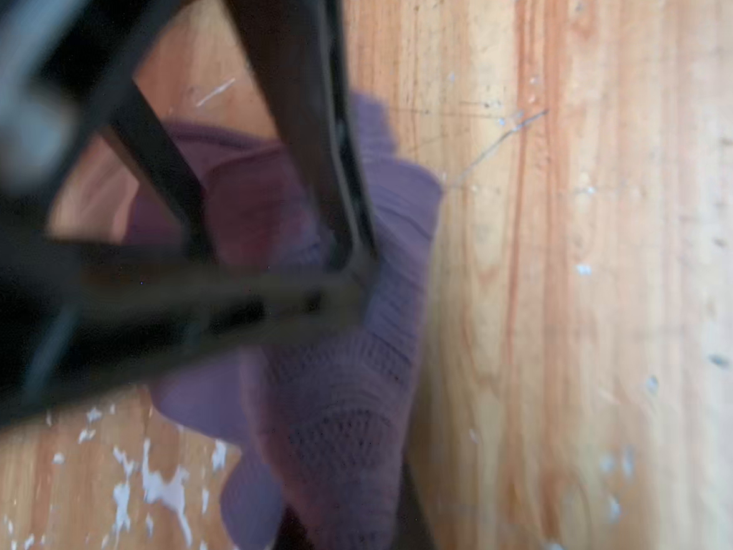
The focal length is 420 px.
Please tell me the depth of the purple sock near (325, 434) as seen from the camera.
Depth: 7.5 centimetres.
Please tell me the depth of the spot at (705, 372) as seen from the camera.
Depth: 9.4 centimetres.
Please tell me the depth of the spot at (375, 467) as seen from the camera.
Depth: 7.4 centimetres.
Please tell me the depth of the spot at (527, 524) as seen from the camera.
Depth: 10.8 centimetres.
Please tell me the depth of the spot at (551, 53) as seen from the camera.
Depth: 10.5 centimetres.
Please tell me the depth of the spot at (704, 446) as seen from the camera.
Depth: 9.4 centimetres.
